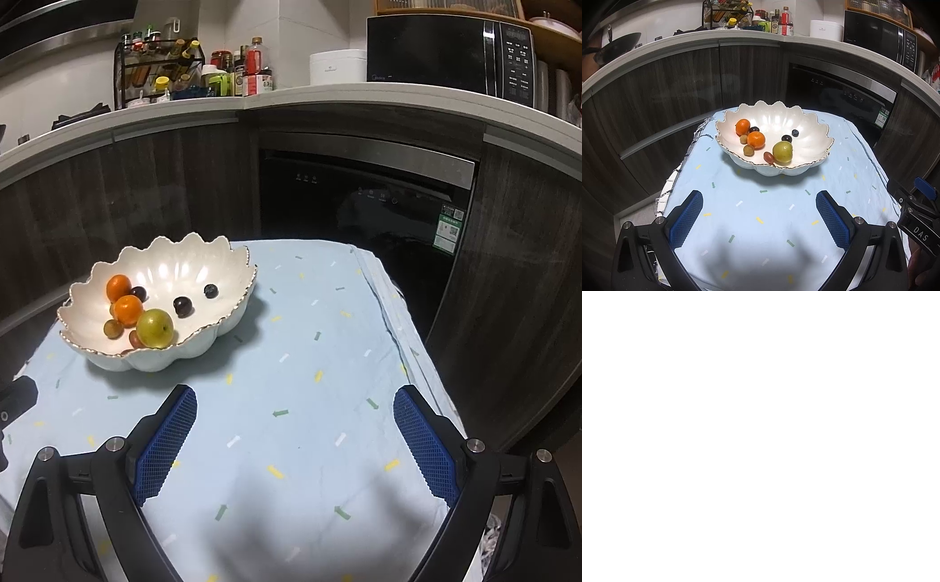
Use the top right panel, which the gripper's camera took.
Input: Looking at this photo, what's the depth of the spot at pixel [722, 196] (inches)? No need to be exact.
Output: around 10 inches
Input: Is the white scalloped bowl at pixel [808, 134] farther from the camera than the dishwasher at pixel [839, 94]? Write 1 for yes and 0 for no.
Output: 0
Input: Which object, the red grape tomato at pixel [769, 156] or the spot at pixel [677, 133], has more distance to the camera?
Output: the spot at pixel [677, 133]
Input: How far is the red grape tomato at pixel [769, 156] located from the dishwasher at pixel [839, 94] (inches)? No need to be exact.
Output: around 19 inches
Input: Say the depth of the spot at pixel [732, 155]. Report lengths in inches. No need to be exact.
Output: around 9 inches
